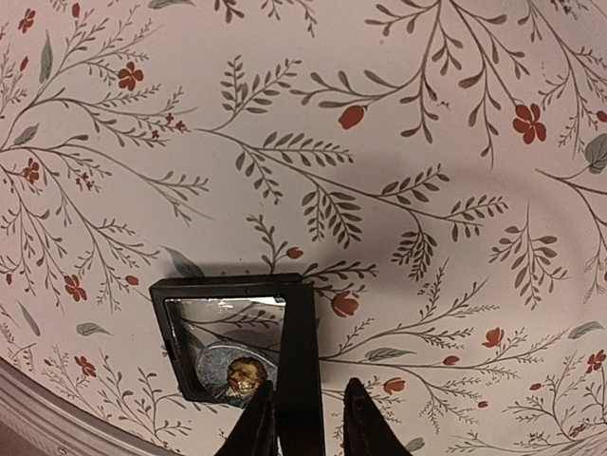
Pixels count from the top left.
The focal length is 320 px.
please estimate depth for the brooch seen at x=238, y=375
(Unit: centimetres)
14.0
Estimate the camera's range to pixel x=169, y=99. (Unit: centimetres)
12.4
How far would I have to move to get from the case seen at x=299, y=314 to the brooch seen at x=238, y=375 in a straight line, in centimetres?
5.6
